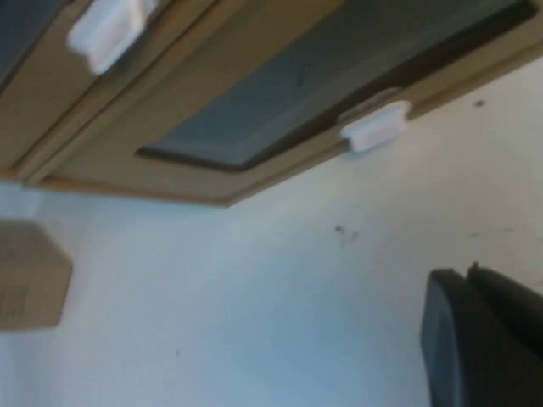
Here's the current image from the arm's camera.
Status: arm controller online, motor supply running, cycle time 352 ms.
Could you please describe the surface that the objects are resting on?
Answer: They are on a pale, whitish surface with a few dark marks.
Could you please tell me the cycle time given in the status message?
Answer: 352 ms
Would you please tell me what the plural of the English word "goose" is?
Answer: Geese
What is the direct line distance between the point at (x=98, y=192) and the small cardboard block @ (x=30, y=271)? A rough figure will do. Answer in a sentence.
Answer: The direct distance between the point at (x=98, y=192) and the small cardboard block @ (x=30, y=271) works out to 10 inches.
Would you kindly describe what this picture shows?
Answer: A slightly blurry close view shows brown frame-like objects with dark openings and white clips on a pale surface, with a brown block at the left and a dark gripper tip at the lower right.
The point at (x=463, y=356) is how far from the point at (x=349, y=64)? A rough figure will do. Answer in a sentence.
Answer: A string stretched from the point at (x=349, y=64) to the point at (x=463, y=356) would measure 6 inches.
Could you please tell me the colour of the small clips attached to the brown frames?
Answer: White
